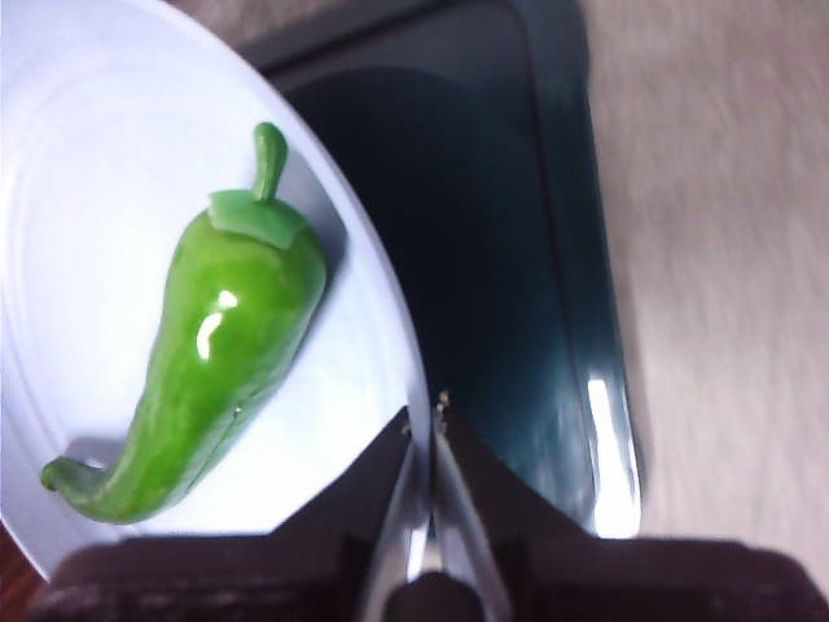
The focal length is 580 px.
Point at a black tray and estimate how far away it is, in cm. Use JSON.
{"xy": [518, 233], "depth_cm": 15.8}
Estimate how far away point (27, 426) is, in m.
0.203
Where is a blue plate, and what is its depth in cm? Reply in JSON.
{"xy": [91, 195], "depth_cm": 17.1}
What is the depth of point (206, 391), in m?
0.142
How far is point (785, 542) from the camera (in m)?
0.147
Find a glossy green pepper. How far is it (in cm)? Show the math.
Location: (222, 342)
Opposite edges: (162, 311), (280, 381)
Span in the image = √((280 − 162)² + (381 − 311)²) = 137 px
Real span ≈ 3.4 cm
Distance = focal length × real span ÷ span in the image = 580 × 3.4 ÷ 137 = 14.4 cm
